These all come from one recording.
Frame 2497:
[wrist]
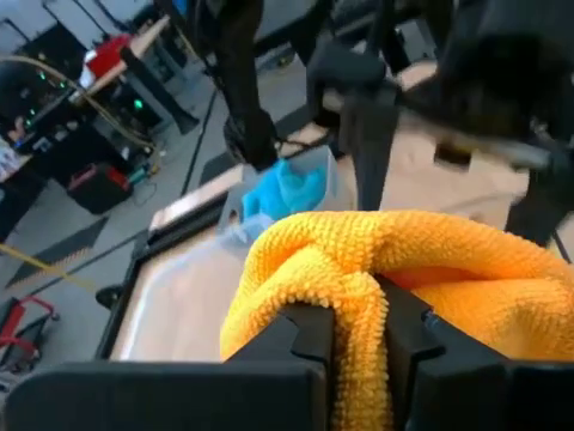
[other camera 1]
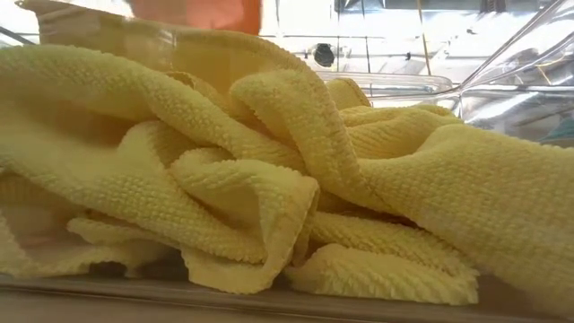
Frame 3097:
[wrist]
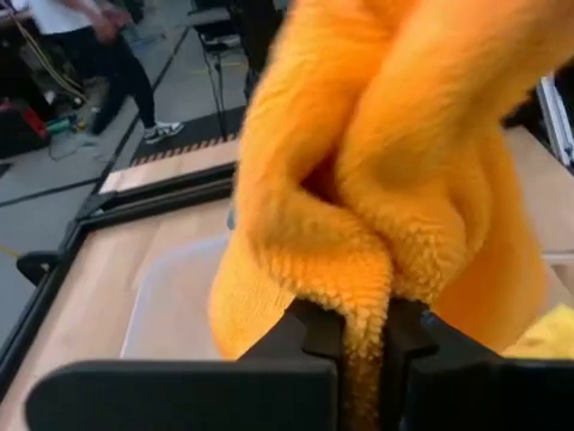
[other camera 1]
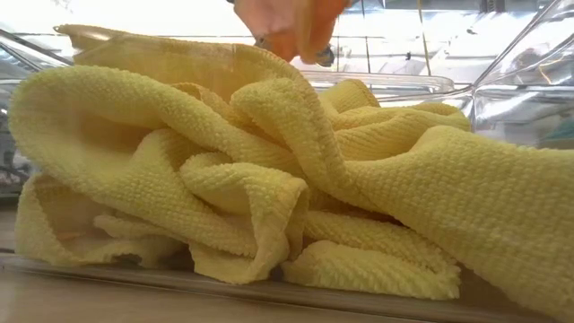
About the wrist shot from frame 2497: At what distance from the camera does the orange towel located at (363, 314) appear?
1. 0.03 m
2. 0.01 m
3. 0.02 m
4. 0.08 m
4. 0.08 m
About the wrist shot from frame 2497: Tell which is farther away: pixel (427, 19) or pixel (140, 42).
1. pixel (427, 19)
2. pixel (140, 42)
2. pixel (140, 42)
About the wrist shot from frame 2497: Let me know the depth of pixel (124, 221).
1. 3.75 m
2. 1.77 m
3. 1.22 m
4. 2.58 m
1. 3.75 m
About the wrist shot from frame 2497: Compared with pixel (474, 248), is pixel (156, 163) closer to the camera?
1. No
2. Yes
1. No
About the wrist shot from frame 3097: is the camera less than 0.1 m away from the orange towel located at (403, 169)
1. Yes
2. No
1. Yes
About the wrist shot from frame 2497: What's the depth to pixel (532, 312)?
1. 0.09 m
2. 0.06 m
1. 0.09 m
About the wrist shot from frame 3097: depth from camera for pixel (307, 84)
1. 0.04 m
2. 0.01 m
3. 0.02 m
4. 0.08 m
4. 0.08 m
